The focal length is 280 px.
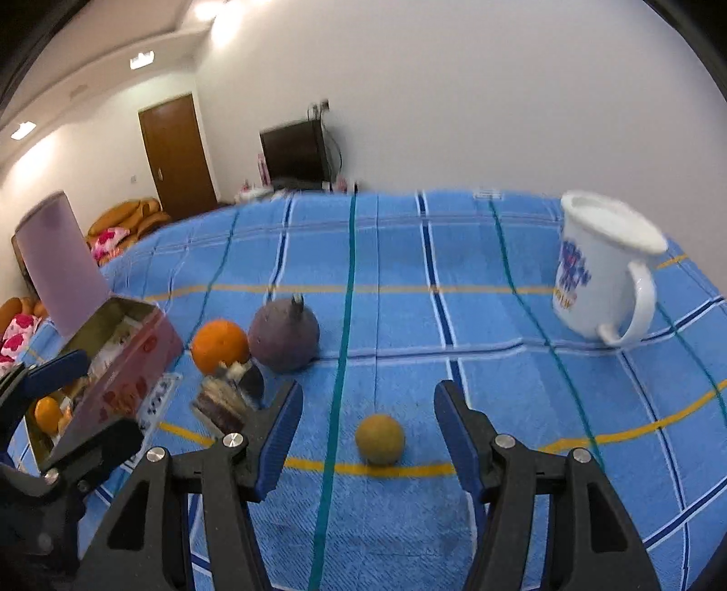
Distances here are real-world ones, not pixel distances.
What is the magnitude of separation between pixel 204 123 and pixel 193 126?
211 millimetres

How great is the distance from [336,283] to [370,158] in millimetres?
1430

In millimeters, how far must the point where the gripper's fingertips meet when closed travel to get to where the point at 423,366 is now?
61

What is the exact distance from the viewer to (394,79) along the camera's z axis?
100.2 centimetres

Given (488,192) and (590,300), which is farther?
(488,192)

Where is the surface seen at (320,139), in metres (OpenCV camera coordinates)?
(-0.275, -1.037, 1.422)

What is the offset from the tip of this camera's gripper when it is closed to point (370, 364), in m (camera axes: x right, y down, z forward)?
(0.002, -0.002, 0.058)

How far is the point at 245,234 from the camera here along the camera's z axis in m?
0.305

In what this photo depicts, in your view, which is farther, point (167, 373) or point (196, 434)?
point (167, 373)

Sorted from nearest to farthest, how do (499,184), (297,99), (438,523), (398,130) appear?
(438,523)
(499,184)
(398,130)
(297,99)

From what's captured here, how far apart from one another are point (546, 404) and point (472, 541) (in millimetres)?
88

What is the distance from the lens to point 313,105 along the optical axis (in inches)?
55.70

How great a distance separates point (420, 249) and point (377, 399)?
158 millimetres

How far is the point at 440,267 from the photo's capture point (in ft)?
0.847

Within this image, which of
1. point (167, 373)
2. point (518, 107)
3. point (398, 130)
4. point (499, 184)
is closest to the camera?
point (167, 373)

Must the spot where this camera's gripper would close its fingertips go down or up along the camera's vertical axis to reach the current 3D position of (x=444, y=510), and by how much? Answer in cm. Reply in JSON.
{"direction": "down", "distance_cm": 5.9}

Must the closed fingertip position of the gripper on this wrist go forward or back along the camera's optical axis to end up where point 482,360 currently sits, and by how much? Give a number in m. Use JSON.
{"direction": "forward", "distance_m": 0.042}

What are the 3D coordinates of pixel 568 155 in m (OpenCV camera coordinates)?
(0.750, -0.584, 0.707)

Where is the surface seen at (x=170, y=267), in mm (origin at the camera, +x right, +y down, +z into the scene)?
(-262, -62, 303)

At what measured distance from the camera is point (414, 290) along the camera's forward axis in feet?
0.808

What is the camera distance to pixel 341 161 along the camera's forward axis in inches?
62.30

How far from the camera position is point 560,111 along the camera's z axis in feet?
2.043

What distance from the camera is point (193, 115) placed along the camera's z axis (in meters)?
2.720

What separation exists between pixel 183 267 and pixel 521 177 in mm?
1169

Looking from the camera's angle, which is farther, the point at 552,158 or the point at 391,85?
the point at 391,85

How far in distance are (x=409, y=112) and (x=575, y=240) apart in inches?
51.44

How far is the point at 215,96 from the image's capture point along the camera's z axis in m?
2.243
